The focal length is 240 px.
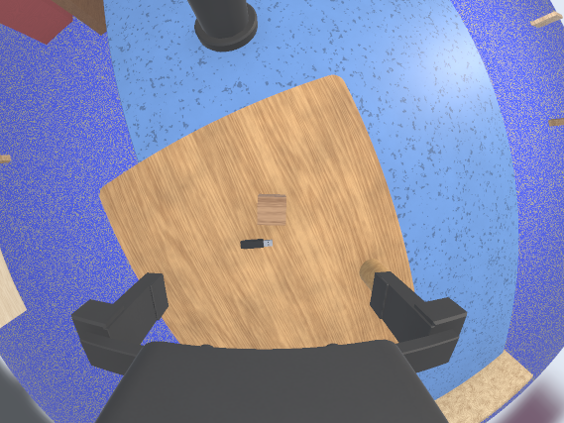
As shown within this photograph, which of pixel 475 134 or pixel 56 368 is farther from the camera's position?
pixel 56 368

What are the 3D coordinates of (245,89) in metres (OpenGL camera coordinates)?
(-0.048, 0.164, -0.296)

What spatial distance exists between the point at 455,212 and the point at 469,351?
38.7 centimetres

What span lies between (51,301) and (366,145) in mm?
2109

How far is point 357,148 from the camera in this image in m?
0.314

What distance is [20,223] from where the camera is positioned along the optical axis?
1.004 meters

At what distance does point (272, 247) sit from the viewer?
331 millimetres

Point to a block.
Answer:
(272,209)

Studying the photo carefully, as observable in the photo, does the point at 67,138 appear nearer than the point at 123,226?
No

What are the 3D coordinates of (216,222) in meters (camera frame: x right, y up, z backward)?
(-0.089, -0.015, -0.322)

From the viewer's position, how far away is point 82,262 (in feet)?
3.514

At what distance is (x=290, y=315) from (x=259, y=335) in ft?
0.209

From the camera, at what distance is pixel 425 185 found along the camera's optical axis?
0.328 metres

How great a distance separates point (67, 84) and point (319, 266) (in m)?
1.657

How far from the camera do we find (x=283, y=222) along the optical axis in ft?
0.955

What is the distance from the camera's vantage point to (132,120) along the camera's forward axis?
0.293 m

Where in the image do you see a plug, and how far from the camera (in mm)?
[256, 244], 319 mm

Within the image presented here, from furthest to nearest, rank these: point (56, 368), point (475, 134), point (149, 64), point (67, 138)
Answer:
point (56, 368) > point (67, 138) > point (475, 134) > point (149, 64)

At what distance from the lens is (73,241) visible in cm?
104.9
